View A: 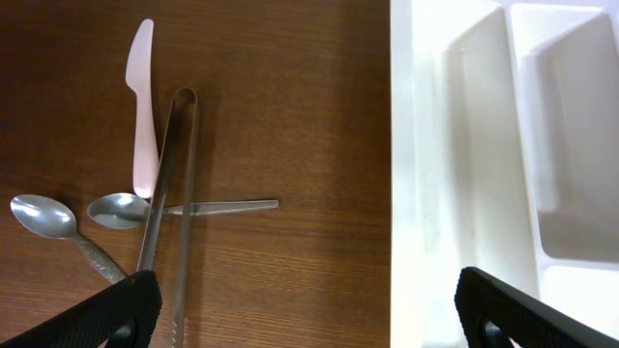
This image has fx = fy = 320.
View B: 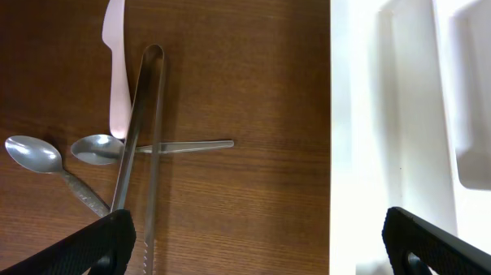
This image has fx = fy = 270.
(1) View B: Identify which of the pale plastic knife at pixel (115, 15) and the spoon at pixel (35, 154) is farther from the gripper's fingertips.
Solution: pale plastic knife
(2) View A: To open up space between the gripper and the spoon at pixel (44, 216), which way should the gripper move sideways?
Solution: right
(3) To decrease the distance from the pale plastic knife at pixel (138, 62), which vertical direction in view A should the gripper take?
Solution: up
